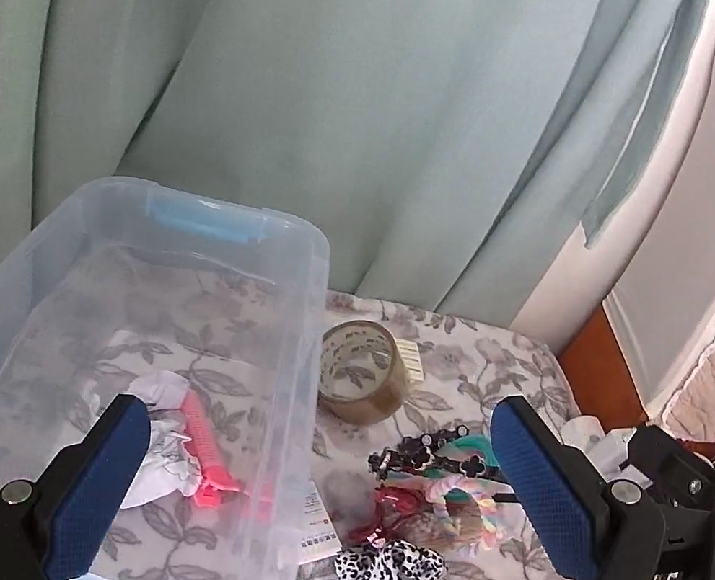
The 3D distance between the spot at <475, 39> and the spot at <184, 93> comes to 26.2 centimeters.
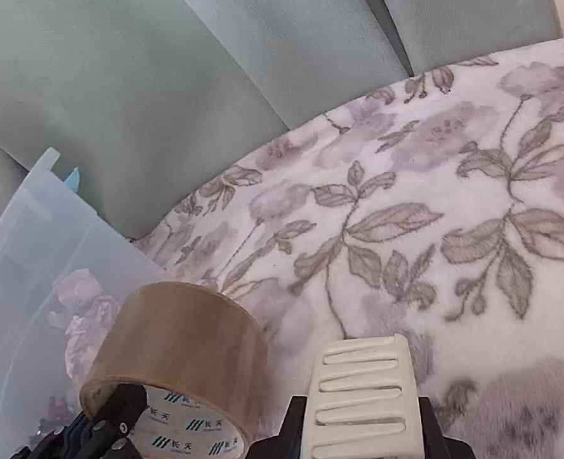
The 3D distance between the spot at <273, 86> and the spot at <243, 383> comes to 22.6 centimeters.
